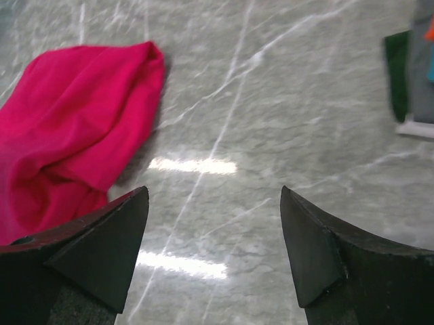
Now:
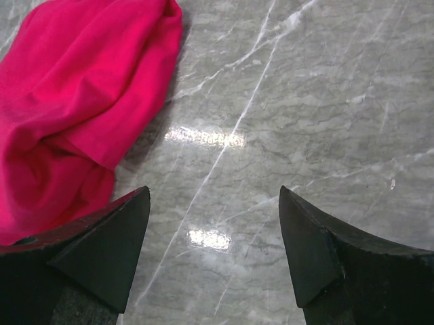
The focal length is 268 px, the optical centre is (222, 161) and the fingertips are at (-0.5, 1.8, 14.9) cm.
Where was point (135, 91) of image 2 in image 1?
[125, 123]
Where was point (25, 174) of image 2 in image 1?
[27, 200]
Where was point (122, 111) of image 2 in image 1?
[114, 141]
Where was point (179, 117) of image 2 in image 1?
[164, 144]
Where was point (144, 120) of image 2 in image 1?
[133, 148]
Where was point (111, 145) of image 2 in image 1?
[104, 171]
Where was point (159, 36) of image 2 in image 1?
[144, 76]
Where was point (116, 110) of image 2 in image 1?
[108, 140]
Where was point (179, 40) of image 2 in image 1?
[162, 78]
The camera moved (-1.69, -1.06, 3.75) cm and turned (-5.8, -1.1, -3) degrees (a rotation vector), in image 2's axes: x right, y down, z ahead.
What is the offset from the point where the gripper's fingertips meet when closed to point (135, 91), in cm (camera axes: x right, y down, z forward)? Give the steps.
Same point in image 1: (125, 123)
Lens distortion: small
With the camera's turn undone = (125, 123) rotated by (5.8, 1.1, 3) degrees = (132, 90)
Disparity in x = 132 - 135 = -3 px, too small to triangulate
Depth ≈ 28.3 cm
Right of the camera ≈ -9.3 cm
Down from the camera ≈ -7.5 cm
Offset = (right, down, depth) - fingertips = (-9.3, -7.5, 28.3) - (-0.5, 1.8, 14.9) = (-8.8, -9.3, 13.4) cm
Is that point where the fingertips would close? no
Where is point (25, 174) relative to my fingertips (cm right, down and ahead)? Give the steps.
Same point in image 1: (27, 200)
Lens distortion: small, but the parallax is too slight for a reliable depth
Depth ≈ 24.1 cm
Right of the camera ≈ -18.0 cm
Down from the camera ≈ 1.2 cm
Offset = (right, down, depth) - fingertips = (-18.0, 1.2, 24.1) - (-0.5, 1.8, 14.9) = (-17.5, -0.6, 9.2) cm
Is that point where the fingertips would close? no
